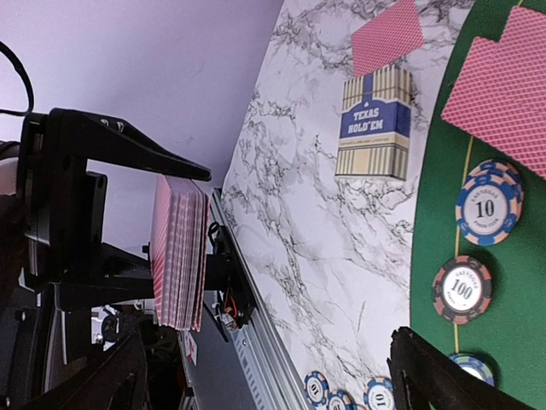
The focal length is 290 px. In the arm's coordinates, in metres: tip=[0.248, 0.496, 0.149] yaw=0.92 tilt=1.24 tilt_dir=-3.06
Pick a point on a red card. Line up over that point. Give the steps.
Red card: at (393, 34)
Where the gripper would land: (445, 316)
Error right in the picture ≈ 0.007 m (as if seen from straight overhead; perspective puts the point's pixel left of the landing spot)
Error up in the picture ≈ 0.232 m
Picture right, in the arm's axes = (cos(yaw), sin(yaw)) = (cos(0.92), sin(0.92)) = (0.606, 0.796)
Picture up, in the arm's axes = (-sin(yaw), cos(yaw)) = (-0.796, 0.606)
Move = error right × picture right + error up × picture up = 0.007 × (0.606, 0.796) + 0.232 × (-0.796, 0.606) = (-0.180, 0.146) m
Goal = tip + move = (0.248, 0.496) + (-0.180, 0.146) = (0.068, 0.642) m
Length of the move = √((-0.180)² + 0.146²) = 0.232 m
Lined up before moving (within 0.02 m)? 0.232 ≥ 0.02, so no
